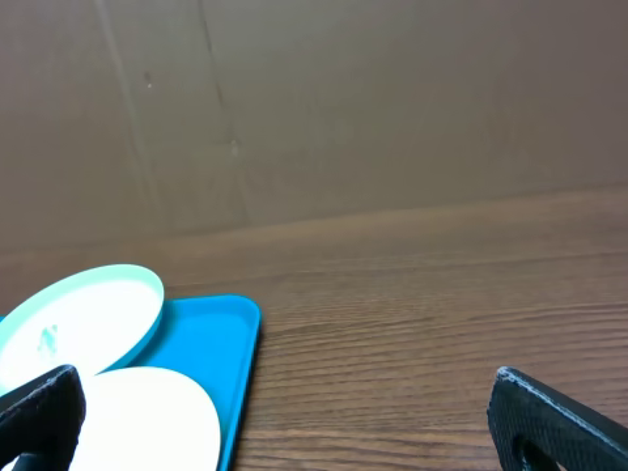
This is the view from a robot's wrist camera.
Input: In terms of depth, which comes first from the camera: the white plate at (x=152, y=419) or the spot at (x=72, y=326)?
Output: the white plate
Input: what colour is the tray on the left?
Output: bright blue
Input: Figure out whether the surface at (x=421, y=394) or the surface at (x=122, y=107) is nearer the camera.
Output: the surface at (x=421, y=394)
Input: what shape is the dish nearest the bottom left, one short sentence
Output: It looks round, though part of it is cut off or hidden.
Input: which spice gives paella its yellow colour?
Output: saffron
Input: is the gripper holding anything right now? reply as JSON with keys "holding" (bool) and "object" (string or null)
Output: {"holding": false, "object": null}
